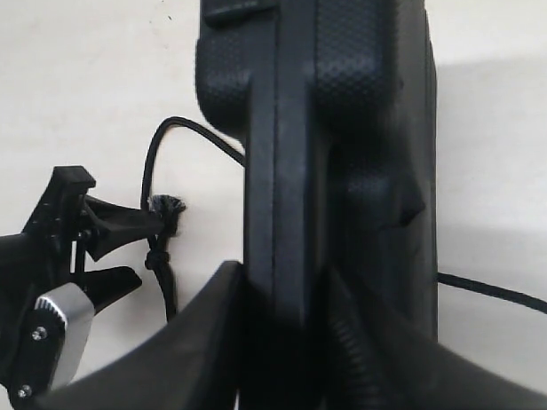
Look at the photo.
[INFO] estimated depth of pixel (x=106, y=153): 42 cm
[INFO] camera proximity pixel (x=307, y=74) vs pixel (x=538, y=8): Pixel (x=307, y=74)
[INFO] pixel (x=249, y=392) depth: 10 cm
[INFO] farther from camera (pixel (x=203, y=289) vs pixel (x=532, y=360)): Pixel (x=532, y=360)
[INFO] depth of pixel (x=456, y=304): 29 cm
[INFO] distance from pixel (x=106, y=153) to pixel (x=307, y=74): 36 cm
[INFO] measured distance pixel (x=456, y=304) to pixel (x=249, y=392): 23 cm
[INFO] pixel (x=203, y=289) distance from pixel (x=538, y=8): 29 cm
